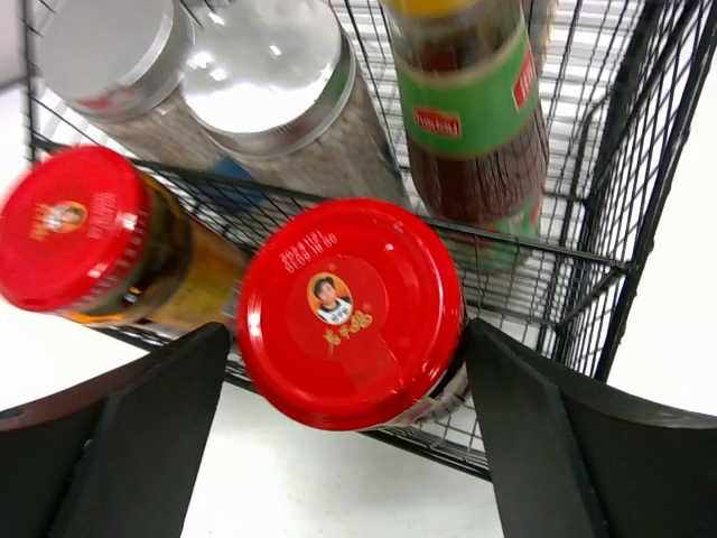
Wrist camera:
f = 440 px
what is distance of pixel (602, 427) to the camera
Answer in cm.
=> About 7 cm from the camera.
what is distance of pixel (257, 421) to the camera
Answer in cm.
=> About 30 cm from the camera.
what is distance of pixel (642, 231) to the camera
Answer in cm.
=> About 12 cm from the camera.
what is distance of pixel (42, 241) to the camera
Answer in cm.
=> About 16 cm from the camera.
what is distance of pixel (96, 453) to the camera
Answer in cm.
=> About 8 cm from the camera.
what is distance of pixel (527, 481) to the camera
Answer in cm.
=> About 10 cm from the camera.
